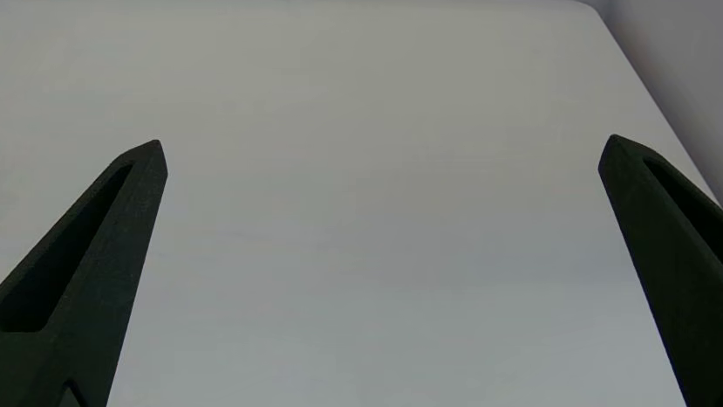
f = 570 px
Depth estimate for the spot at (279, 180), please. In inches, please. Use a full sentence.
The spot at (279, 180) sits 18.9 inches from the camera.

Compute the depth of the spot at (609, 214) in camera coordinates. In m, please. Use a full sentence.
The z-distance from the camera to the spot at (609, 214) is 0.468 meters.

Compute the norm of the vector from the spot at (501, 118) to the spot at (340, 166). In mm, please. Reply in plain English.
Straight-line distance, the spot at (501, 118) to the spot at (340, 166): 176 millimeters.

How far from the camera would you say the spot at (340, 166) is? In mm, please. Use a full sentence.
Seen from the camera, the spot at (340, 166) lies at a depth of 498 millimeters.

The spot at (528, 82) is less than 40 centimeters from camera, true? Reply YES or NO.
NO

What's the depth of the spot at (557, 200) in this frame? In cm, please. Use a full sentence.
The depth of the spot at (557, 200) is 47.7 centimeters.

